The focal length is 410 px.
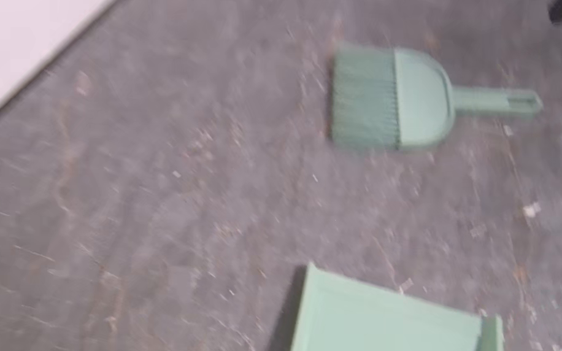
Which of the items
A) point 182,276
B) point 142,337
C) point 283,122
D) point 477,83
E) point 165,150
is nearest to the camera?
point 142,337

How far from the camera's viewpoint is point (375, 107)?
0.481m

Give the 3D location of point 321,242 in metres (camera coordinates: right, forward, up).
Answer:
(0.033, 0.381, -0.058)

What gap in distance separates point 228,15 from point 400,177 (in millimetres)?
292

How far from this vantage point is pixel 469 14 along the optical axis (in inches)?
22.65

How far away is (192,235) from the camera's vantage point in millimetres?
371

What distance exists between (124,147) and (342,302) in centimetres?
26.2

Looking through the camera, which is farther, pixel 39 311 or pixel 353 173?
pixel 353 173

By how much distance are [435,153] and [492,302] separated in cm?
14.3

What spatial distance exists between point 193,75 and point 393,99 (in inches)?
8.56

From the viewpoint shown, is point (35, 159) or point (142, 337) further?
point (35, 159)

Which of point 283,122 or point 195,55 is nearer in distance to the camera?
point 283,122

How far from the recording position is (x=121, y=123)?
444mm

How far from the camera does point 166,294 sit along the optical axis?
0.335 meters

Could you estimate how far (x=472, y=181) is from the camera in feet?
1.423

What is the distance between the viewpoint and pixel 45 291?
32.3 cm

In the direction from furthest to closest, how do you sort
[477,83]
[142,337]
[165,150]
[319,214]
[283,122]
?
1. [477,83]
2. [283,122]
3. [165,150]
4. [319,214]
5. [142,337]

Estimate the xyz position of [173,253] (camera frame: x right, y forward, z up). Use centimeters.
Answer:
(-9.8, 35.9, -6.6)

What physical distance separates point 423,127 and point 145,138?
28.2 centimetres

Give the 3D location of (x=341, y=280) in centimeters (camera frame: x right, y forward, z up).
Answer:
(4.9, 36.1, -8.4)

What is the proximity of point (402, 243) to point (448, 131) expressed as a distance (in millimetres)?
134

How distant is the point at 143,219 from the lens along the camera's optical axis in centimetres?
37.7

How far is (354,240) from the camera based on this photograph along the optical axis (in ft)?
1.265
